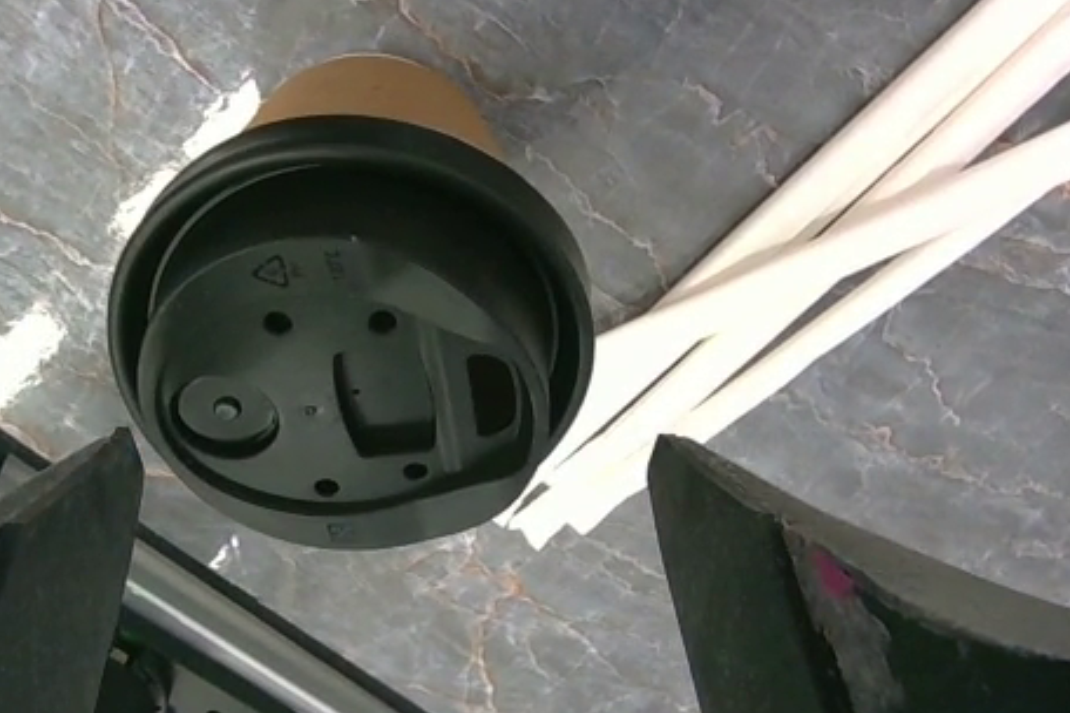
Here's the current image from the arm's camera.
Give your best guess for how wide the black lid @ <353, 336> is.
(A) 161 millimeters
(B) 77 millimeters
(B)
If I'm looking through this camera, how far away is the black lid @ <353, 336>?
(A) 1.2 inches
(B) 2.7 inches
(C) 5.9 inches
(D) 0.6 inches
(C)
